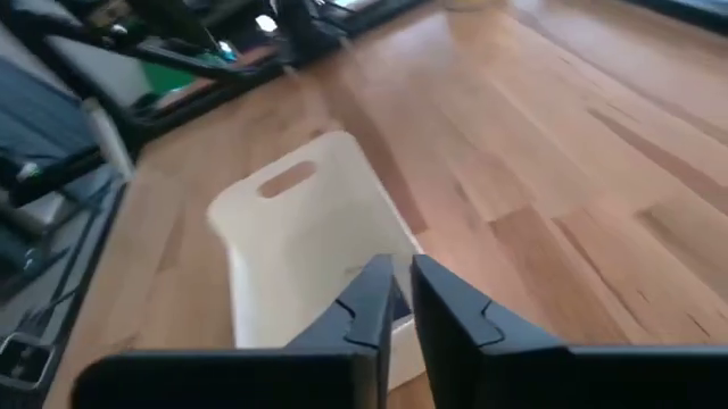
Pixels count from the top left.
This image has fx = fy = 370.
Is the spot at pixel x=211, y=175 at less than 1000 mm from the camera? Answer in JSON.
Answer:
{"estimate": true}
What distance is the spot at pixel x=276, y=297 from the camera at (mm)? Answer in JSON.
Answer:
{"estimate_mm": 325}
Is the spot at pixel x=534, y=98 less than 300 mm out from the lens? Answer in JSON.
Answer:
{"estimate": false}
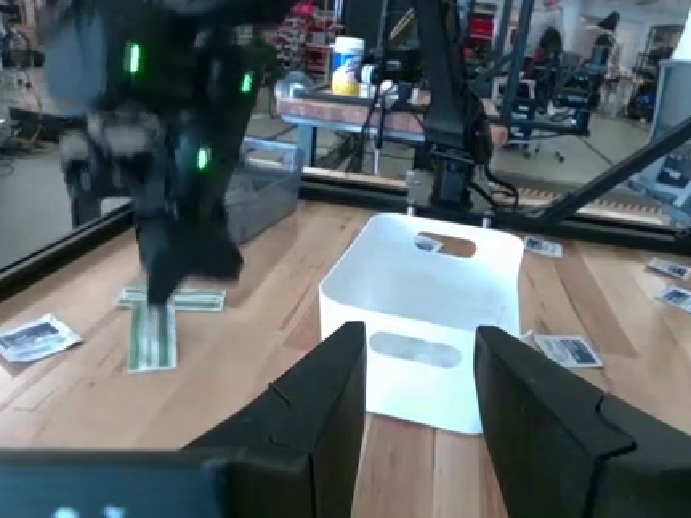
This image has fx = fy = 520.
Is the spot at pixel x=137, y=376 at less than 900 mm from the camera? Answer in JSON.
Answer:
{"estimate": true}
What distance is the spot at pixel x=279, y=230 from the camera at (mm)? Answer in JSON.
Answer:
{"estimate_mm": 654}
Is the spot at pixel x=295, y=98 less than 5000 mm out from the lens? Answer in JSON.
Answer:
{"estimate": true}
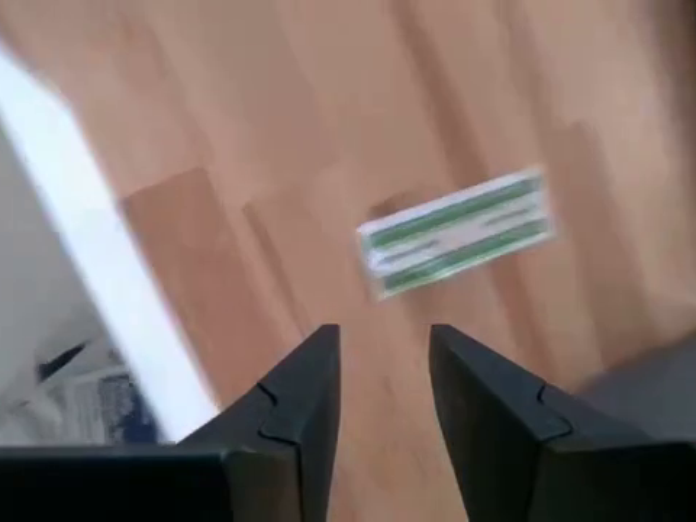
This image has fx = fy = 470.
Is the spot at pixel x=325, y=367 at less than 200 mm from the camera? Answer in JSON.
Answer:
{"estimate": true}
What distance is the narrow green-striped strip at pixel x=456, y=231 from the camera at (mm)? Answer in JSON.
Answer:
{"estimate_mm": 220}
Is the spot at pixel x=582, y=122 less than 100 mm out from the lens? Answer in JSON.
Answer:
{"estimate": false}
